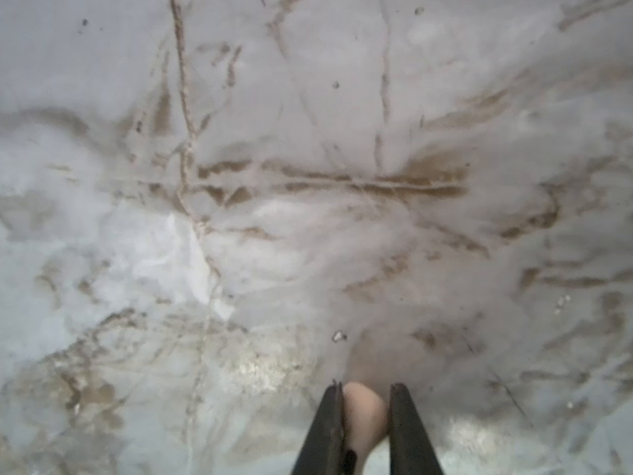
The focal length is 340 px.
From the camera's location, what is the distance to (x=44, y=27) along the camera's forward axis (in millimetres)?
113

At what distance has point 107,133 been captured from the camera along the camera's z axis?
0.371ft

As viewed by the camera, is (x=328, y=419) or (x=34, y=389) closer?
(x=328, y=419)

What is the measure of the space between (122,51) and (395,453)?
0.418ft

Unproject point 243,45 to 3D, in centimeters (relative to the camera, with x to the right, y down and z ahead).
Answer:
(-2.0, -5.2, 9.9)

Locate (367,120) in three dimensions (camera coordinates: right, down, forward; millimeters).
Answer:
(15, -31, 93)

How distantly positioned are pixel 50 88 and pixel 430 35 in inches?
4.58

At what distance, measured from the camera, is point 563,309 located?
0.087 m

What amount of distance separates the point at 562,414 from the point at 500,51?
3.84 inches

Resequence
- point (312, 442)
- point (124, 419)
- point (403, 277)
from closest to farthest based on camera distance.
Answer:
1. point (312, 442)
2. point (403, 277)
3. point (124, 419)

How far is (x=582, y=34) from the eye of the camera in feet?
0.249

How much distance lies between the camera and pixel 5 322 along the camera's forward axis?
13.2 cm

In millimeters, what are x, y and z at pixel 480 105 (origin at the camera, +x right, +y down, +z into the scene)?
(45, -34, 85)

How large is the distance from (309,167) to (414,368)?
0.209 ft

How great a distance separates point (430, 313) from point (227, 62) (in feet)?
0.298

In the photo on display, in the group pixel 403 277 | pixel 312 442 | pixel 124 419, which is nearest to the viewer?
pixel 312 442

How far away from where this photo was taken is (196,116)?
10.5 centimetres

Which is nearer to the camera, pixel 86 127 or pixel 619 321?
pixel 619 321

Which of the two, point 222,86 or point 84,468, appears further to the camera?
point 84,468

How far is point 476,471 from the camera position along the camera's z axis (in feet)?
0.328

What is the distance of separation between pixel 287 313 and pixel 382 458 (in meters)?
0.051

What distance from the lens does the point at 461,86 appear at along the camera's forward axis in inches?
3.36

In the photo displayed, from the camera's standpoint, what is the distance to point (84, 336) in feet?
0.412
